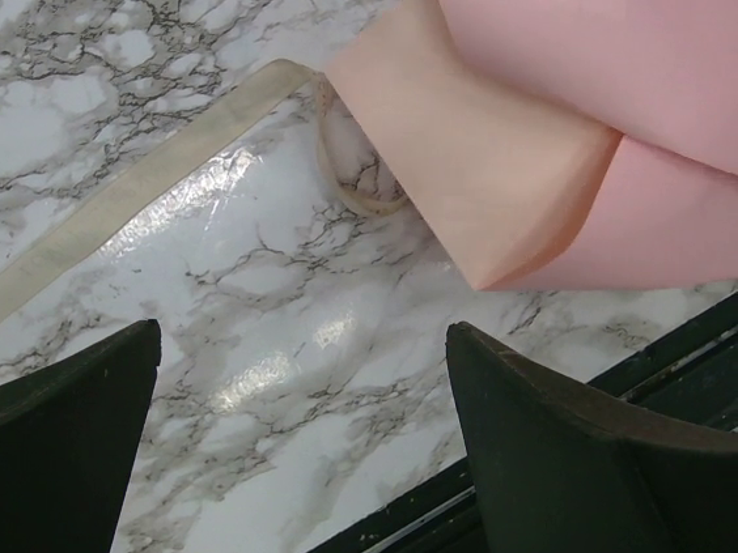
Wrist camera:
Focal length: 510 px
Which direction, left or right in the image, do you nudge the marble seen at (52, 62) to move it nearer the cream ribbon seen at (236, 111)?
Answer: right
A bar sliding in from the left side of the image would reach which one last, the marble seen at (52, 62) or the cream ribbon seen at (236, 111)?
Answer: the cream ribbon
